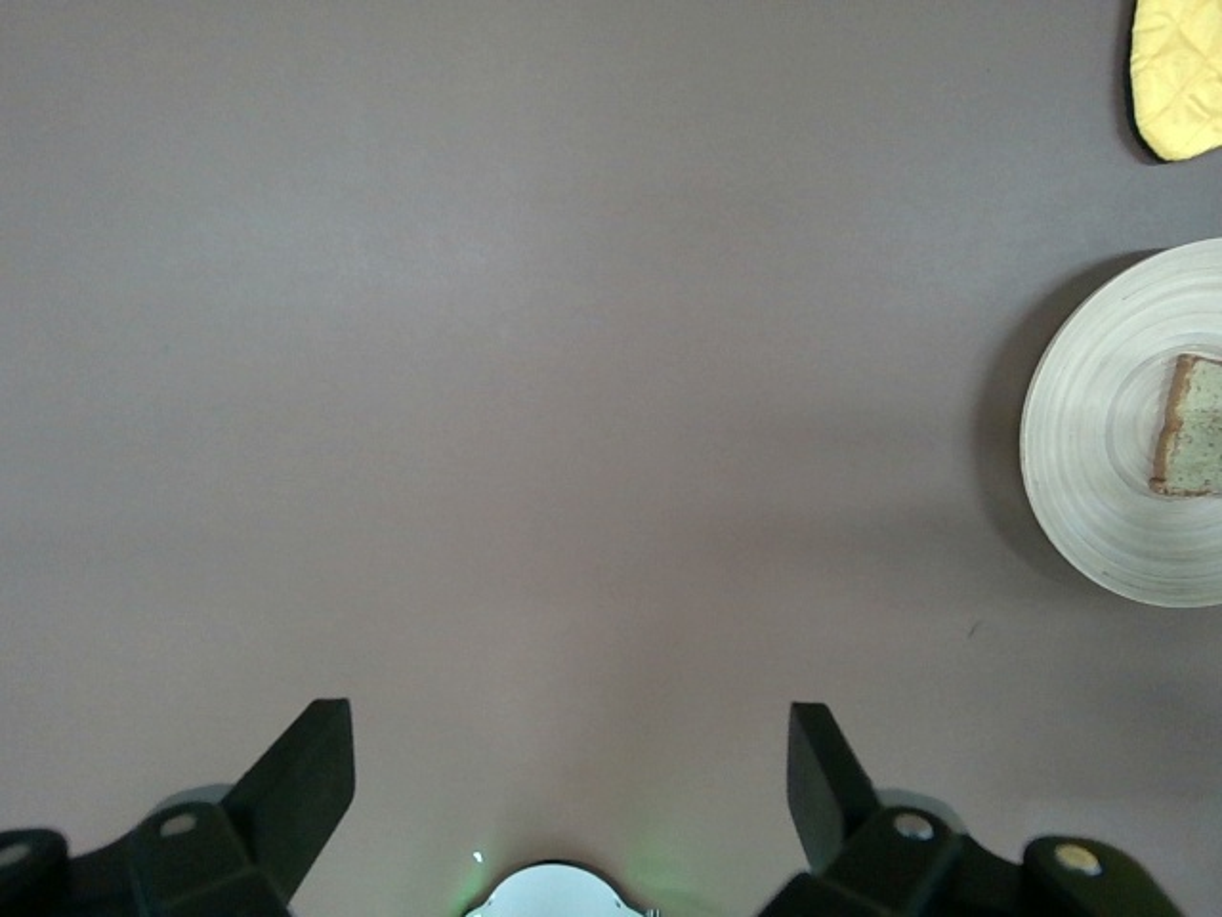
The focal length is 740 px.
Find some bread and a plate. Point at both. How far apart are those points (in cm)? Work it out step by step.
Bread: pixel (1190, 440), depth ≈ 61.6 cm
Plate: pixel (1148, 545), depth ≈ 62.6 cm
Offset across the image ≈ 9.4 cm
Depth offset = 62.6 − 61.6 = 1.0 cm
Distance = √(offset across the image² + depth offset²) = √(9.4² + 1.0²) = 9.5 cm
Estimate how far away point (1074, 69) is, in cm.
57.8
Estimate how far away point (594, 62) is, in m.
0.580
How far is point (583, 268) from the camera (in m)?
0.610
